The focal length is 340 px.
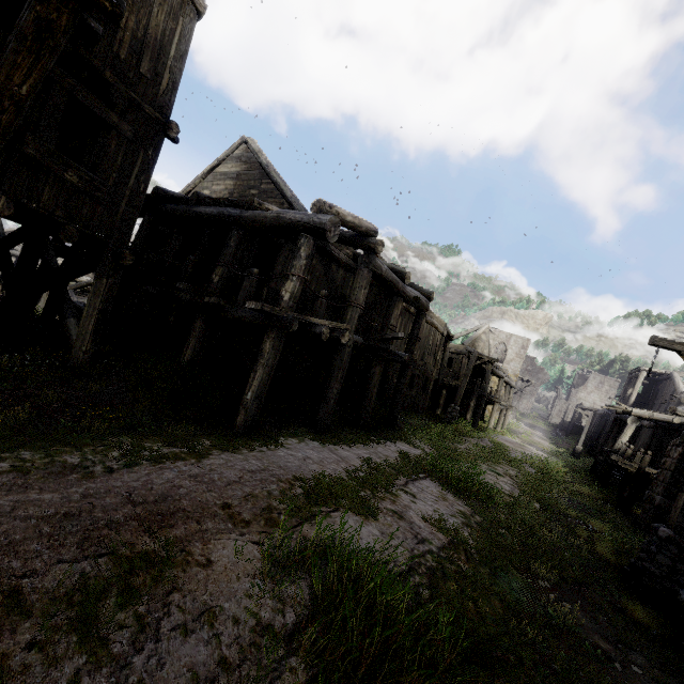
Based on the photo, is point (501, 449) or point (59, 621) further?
point (501, 449)

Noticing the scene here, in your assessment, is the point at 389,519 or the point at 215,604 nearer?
the point at 215,604

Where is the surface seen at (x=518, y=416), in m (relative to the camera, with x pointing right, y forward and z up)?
(28.72, 55.53, -12.06)

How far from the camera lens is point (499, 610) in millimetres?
4066

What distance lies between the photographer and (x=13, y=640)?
208cm

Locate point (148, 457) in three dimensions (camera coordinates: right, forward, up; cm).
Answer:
(-248, 438, -148)

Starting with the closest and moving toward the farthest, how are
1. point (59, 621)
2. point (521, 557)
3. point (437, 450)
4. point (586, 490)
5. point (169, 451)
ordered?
point (59, 621) < point (169, 451) < point (521, 557) < point (437, 450) < point (586, 490)

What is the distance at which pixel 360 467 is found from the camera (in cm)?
661

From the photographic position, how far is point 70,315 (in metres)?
7.77

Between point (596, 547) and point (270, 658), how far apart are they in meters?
8.12

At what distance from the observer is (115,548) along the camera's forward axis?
293 centimetres

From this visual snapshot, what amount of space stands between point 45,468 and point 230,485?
1.97m

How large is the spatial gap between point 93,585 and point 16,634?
1.48ft

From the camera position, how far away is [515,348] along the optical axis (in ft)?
147

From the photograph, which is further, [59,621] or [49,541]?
[49,541]

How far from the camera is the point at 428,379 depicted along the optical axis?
21.6 meters

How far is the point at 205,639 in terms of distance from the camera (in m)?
2.47

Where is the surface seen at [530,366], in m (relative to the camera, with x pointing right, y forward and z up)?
(35.78, 64.88, -4.56)

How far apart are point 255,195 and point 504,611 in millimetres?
12767

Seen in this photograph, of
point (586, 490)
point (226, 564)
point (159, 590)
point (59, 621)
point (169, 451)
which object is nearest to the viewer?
point (59, 621)

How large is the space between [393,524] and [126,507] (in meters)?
3.43

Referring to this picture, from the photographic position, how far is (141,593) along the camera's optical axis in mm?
2658

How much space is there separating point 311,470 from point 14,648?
13.1 ft
